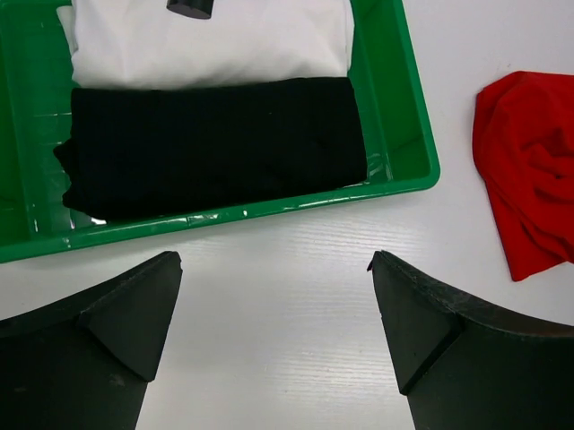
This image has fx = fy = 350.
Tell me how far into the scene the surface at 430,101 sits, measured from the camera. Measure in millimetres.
402 millimetres
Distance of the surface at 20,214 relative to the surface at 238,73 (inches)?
8.6 inches
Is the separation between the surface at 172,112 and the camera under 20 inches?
yes
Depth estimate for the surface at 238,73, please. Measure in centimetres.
30.7 centimetres
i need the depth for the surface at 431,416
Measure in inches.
3.6 inches
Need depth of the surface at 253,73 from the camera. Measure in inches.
12.2 inches
